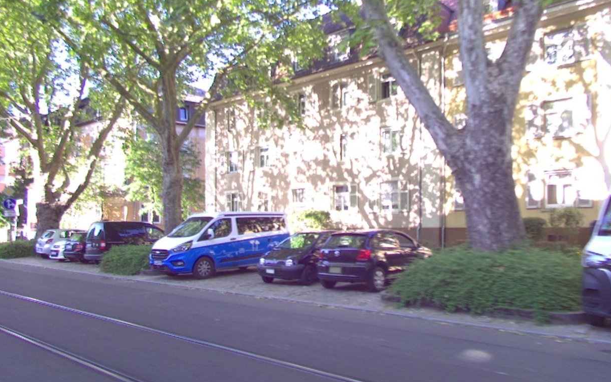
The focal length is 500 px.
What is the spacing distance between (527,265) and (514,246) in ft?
3.43

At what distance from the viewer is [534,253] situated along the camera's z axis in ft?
30.6

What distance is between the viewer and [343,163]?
1115 inches

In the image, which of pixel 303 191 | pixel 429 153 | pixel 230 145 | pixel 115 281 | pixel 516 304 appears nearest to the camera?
pixel 516 304

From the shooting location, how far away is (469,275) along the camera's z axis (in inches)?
352

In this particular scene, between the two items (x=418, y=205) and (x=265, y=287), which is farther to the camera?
(x=418, y=205)

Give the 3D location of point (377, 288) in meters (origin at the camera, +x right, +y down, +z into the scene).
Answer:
(1.67, 2.20, 11.41)

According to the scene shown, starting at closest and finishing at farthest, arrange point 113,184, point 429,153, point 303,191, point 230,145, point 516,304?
point 516,304
point 429,153
point 303,191
point 230,145
point 113,184

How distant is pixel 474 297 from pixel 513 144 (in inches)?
135

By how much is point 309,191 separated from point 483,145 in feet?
67.1

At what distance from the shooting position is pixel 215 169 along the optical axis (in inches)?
1452

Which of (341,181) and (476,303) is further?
(341,181)

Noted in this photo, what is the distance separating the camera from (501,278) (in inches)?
336

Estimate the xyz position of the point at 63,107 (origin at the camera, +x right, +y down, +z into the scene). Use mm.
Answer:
(-15112, -5044, 32441)

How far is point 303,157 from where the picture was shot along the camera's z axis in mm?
30626

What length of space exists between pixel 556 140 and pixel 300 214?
12692mm

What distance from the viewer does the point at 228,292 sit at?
41.2 feet

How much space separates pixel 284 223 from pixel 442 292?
9.50 m

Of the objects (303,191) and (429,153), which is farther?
(303,191)

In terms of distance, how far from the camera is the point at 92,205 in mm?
46324

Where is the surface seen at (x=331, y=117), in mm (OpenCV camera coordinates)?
(1557, -4107, 29199)

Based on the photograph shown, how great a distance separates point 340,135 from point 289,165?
4.30 m

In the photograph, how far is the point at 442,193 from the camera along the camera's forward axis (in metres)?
24.1
